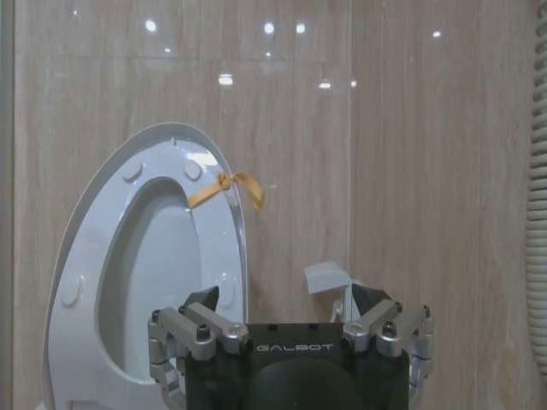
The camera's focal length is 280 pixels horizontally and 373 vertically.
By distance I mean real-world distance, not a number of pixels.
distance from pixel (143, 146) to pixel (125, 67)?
~36.7 centimetres.

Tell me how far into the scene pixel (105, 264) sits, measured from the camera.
~54.7 centimetres.

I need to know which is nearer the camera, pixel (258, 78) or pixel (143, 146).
Pixel (143, 146).

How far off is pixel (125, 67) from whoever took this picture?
~86.5 centimetres.

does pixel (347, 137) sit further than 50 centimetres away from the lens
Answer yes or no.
Yes.

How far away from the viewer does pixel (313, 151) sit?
~87.1 centimetres.

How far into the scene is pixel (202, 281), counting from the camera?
~52.5 centimetres.

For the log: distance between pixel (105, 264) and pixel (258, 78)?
~57.7 centimetres.

